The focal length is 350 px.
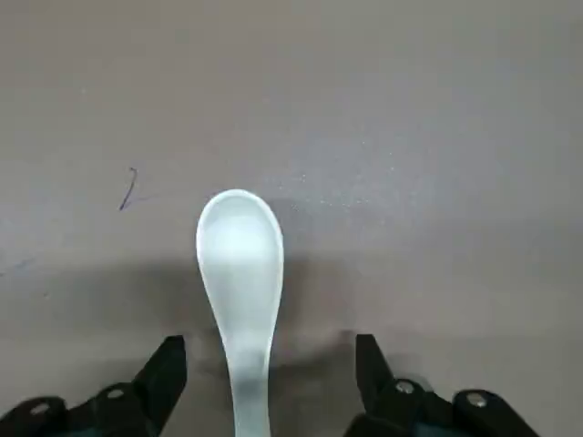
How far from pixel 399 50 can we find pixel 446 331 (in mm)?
133

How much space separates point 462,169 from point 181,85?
0.136 metres

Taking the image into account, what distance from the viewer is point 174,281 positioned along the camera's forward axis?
159 millimetres

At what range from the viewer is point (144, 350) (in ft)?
0.514

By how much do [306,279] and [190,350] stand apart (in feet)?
0.198

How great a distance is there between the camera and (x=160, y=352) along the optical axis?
128mm

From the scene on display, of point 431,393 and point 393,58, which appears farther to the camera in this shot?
point 393,58

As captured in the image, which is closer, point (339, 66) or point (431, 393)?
point (431, 393)

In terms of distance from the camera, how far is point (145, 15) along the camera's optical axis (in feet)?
0.540

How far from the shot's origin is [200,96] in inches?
6.42

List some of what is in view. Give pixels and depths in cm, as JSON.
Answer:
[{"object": "single white spoon", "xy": [239, 283], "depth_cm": 14.6}]

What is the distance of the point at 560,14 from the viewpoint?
0.551 ft

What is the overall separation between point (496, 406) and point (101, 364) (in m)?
0.154

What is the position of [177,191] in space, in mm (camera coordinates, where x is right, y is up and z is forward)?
(-53, 13, 161)

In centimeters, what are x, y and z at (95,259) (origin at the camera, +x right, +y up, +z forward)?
(-8.9, -1.8, 15.8)

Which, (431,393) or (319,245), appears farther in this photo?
(319,245)

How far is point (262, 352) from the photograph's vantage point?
14.8 centimetres

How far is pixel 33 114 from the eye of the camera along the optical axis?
16.1 centimetres
